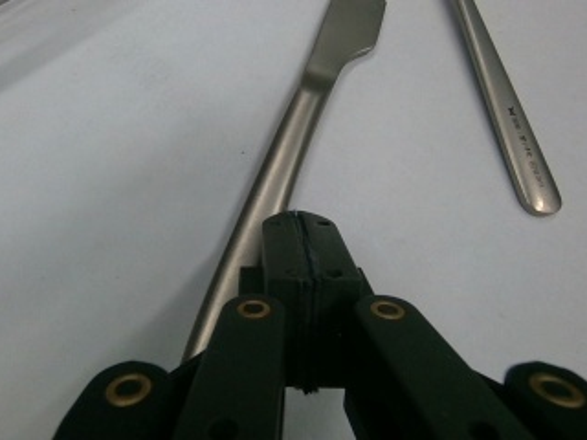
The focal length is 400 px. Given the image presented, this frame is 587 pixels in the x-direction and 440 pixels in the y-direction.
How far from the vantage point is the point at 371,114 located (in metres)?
0.138

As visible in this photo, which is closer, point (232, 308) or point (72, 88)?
point (232, 308)

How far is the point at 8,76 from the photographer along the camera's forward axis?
0.400 feet

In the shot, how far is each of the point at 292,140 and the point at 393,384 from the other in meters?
0.088

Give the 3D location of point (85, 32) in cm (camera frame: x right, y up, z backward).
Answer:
(-7.3, 6.6, -13.2)

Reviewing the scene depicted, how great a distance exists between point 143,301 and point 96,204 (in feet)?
0.107

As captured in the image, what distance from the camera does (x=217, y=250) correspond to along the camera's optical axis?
4.45 inches

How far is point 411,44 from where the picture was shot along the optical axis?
0.153m

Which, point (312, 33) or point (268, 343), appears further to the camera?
point (312, 33)

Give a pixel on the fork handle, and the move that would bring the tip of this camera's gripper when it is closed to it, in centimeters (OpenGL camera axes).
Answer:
(514,129), offset (7.6, 3.9, -2.9)

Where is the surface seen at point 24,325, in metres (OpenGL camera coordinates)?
(-0.070, -0.027, -0.098)

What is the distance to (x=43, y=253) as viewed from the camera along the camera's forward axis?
0.343 feet

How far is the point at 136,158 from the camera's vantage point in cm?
11.9

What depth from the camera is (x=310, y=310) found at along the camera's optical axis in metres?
0.077

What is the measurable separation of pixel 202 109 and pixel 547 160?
11.8cm

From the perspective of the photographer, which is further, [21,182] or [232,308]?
[21,182]

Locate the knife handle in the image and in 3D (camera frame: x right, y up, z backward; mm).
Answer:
(285, 156), at (-3, 20, -127)

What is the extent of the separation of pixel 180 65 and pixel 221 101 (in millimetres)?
20

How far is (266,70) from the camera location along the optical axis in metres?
0.138
